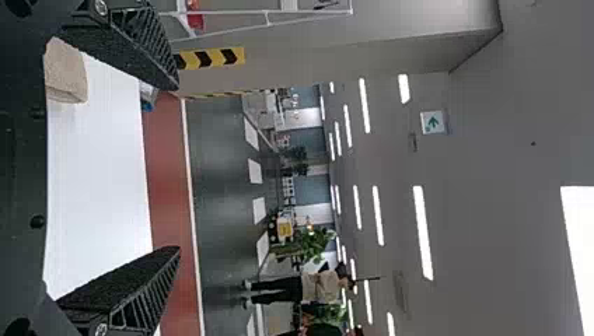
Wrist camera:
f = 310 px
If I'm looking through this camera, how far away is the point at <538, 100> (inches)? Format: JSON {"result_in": 77.8}
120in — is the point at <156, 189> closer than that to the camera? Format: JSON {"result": true}
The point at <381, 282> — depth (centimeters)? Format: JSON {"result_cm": 687.0}
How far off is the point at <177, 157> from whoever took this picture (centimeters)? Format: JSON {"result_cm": 293.4}
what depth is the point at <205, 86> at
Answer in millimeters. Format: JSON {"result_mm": 2747}
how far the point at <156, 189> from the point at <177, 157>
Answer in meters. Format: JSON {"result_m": 0.558}
